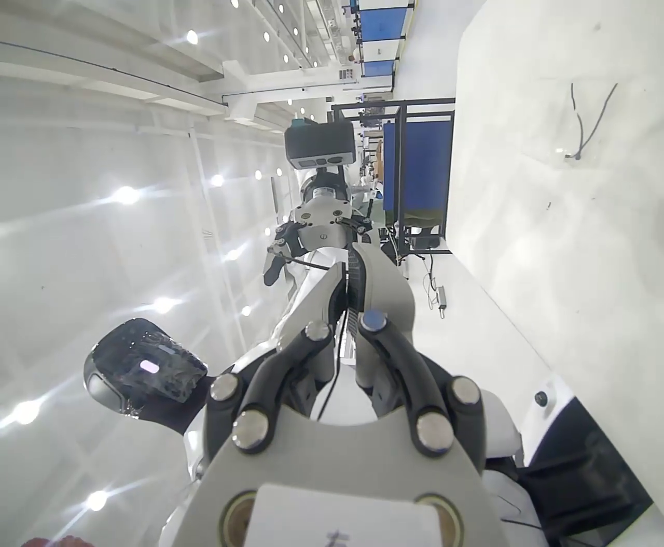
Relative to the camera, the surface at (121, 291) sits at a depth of 3.11 meters.
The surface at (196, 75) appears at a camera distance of 3.85 meters.
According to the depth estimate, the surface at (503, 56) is 0.43 meters from the camera.
